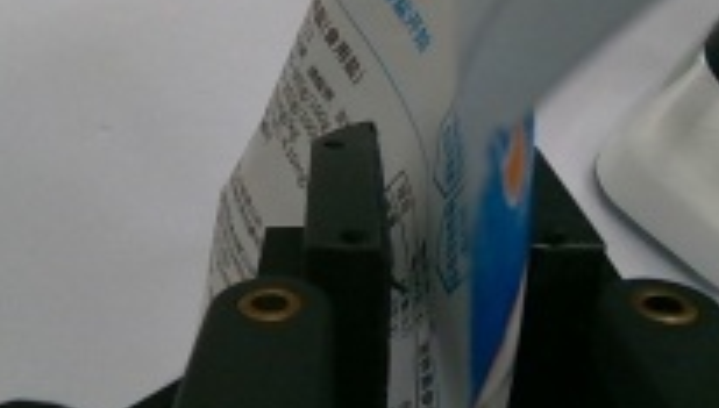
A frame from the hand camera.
depth of the spot at (1, 40)
a: 5.2 inches b: 16.4 inches c: 29.3 inches d: 9.2 inches
Answer:
d
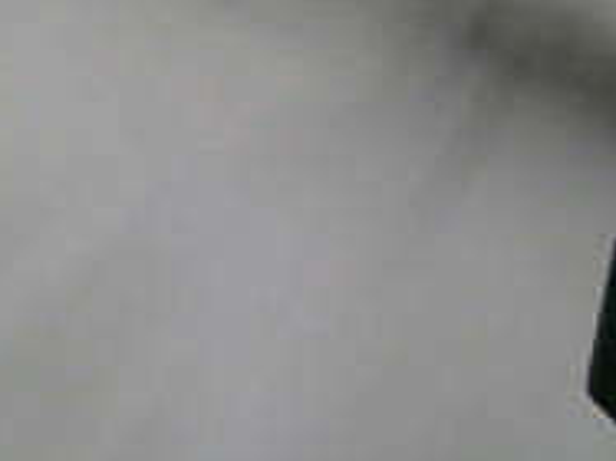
depth of the spot at (252, 110)
a: 5.5 inches b: 10.7 inches
Answer:
b
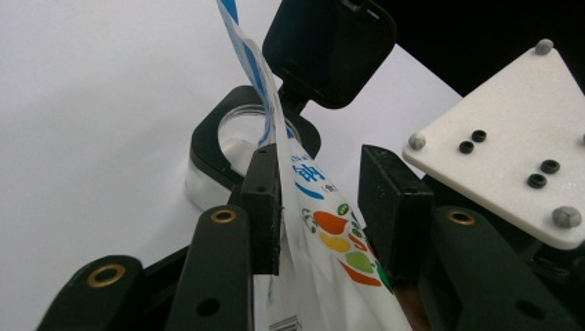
depth of the spot at (21, 102)
a: 9.1 inches b: 5.0 inches c: 2.7 inches
Answer:
a
